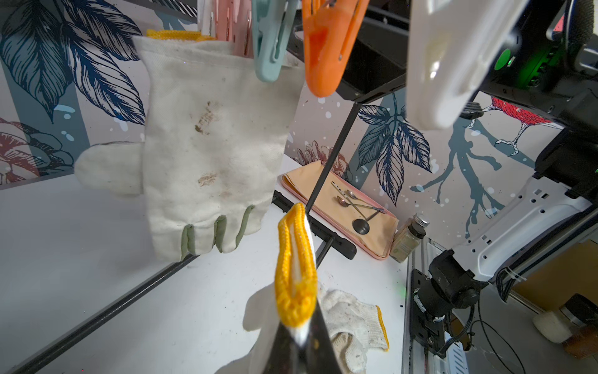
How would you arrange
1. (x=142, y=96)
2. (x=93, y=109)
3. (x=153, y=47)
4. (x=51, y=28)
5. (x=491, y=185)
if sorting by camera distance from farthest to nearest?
(x=491, y=185) → (x=142, y=96) → (x=93, y=109) → (x=51, y=28) → (x=153, y=47)

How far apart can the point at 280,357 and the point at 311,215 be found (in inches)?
21.82

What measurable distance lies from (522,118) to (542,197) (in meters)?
0.35

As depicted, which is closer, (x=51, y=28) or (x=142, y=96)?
(x=51, y=28)

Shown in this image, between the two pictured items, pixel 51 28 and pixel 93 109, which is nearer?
pixel 51 28

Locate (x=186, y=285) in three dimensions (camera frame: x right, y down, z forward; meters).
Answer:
(-0.182, 0.158, 0.343)

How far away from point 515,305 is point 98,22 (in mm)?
1240

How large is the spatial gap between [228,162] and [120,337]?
0.27 m

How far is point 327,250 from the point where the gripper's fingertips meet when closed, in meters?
0.43

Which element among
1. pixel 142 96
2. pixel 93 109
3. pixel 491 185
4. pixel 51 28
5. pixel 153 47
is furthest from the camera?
pixel 491 185

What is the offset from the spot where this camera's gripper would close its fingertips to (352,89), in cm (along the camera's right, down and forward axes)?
(4.2, -11.8, 6.7)

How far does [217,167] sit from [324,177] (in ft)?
1.11

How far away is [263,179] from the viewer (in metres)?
0.22

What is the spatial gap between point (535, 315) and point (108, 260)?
105.3cm

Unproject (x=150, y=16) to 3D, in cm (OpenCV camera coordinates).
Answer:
(-32.6, -34.4, 46.3)

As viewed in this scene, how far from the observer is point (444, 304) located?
44.5 centimetres

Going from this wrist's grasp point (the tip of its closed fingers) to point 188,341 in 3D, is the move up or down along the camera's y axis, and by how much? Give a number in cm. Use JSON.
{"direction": "down", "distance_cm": 15.5}

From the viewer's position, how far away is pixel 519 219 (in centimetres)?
35.4

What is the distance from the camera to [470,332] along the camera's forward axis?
46.8 centimetres

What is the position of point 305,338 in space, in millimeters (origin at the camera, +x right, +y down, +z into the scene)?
(2, 45, 65)

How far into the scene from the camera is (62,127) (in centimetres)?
42.1

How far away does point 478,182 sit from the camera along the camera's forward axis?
645mm

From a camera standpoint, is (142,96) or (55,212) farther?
(142,96)

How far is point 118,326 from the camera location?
275 millimetres

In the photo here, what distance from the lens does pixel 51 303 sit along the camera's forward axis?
26.9cm

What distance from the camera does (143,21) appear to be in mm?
458

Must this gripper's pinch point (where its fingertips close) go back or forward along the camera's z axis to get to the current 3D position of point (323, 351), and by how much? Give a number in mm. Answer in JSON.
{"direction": "back", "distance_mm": 32}
